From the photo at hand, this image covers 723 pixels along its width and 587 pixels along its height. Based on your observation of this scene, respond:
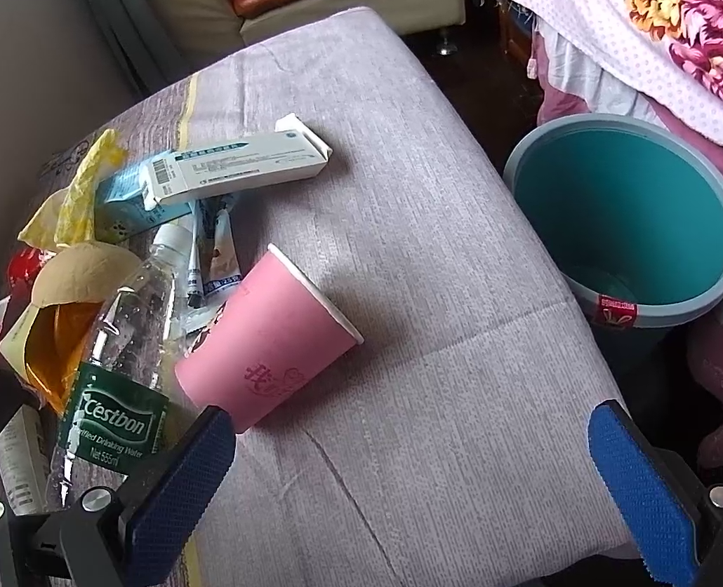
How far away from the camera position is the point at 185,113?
1.490 ft

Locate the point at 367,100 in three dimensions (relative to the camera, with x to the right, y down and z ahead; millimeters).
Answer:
(2, -176, 368)

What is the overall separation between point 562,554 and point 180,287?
0.279 metres

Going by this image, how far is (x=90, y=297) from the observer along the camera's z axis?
25.1cm

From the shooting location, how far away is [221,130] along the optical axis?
40.3cm

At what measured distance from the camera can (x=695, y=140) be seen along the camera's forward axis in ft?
1.087

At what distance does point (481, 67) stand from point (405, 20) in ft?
0.956

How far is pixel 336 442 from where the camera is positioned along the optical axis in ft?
0.738

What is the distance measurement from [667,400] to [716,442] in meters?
0.103

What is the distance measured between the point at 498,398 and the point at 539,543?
0.081 metres

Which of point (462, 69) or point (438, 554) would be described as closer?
point (438, 554)

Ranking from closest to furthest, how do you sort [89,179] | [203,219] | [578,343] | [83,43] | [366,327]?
[578,343]
[366,327]
[203,219]
[89,179]
[83,43]

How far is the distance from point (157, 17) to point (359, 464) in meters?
1.187

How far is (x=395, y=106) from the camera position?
0.352 meters

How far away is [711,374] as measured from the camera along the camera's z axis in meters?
0.428

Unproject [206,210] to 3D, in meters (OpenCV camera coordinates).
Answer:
(-0.112, -0.059, 0.293)

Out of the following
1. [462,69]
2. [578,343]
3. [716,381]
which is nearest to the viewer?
[578,343]

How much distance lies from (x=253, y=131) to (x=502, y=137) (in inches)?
32.46

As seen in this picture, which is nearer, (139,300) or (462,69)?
(139,300)

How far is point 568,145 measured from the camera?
1.272 feet

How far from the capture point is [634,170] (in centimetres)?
38.9

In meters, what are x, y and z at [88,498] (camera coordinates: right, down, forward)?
(-0.057, 0.041, 0.068)

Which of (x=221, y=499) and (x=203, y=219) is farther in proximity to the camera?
(x=203, y=219)
